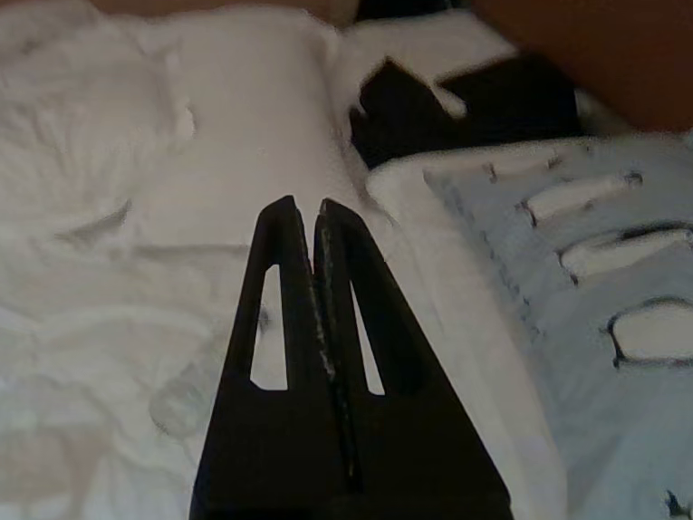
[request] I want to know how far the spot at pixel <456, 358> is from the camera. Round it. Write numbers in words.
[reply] Thirty-one inches
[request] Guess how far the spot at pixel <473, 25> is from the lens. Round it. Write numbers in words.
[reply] Sixty-five inches
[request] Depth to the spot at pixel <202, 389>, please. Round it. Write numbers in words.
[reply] Twenty-eight inches
